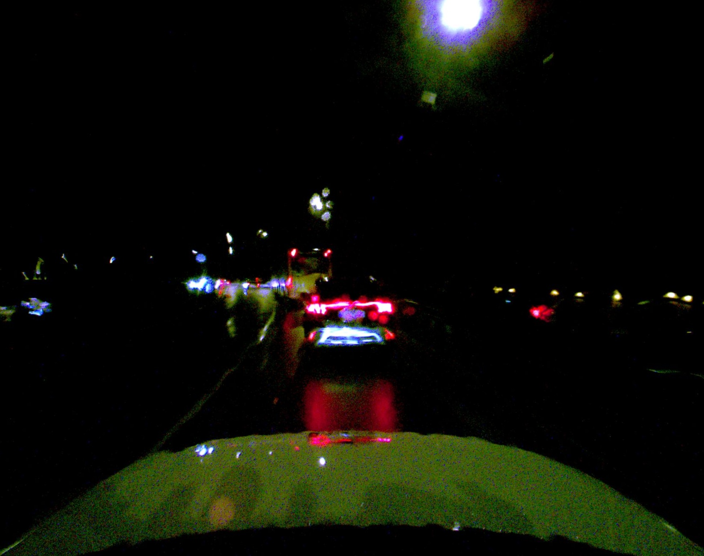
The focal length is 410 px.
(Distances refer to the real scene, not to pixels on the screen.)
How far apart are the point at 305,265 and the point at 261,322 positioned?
8104mm

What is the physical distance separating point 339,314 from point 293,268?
15.2m

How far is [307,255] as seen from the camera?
2208cm

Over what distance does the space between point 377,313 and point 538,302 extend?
432 cm

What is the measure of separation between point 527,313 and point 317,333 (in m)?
5.29

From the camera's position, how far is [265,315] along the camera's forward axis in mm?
17186

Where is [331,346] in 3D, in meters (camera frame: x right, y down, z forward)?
(-0.35, 1.13, 6.96)

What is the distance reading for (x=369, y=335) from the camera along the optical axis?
702 cm

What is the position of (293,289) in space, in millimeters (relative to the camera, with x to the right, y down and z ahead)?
(-3135, 581, 21913)

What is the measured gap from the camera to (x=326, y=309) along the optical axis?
22.9 feet

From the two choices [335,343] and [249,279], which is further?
[249,279]

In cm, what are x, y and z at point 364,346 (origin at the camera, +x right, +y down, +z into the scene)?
(19, 114, 696)

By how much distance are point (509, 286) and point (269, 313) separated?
10.8 m

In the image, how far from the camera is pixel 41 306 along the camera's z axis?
12963 mm

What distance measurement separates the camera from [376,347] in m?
7.05

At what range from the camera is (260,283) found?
57701mm

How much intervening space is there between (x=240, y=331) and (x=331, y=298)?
5778 mm

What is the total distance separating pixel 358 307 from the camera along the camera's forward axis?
707 cm

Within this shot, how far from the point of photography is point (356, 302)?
7.09 metres
